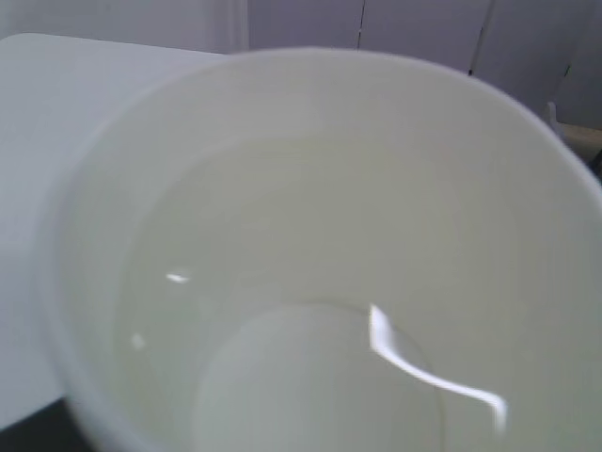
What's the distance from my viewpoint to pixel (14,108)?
roughly 17 inches
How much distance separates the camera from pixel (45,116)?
roughly 17 inches
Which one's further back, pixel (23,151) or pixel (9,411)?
pixel (23,151)
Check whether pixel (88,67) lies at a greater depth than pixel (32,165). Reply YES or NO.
YES
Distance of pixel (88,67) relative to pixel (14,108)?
roughly 4 inches
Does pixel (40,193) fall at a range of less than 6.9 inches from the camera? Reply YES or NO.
NO
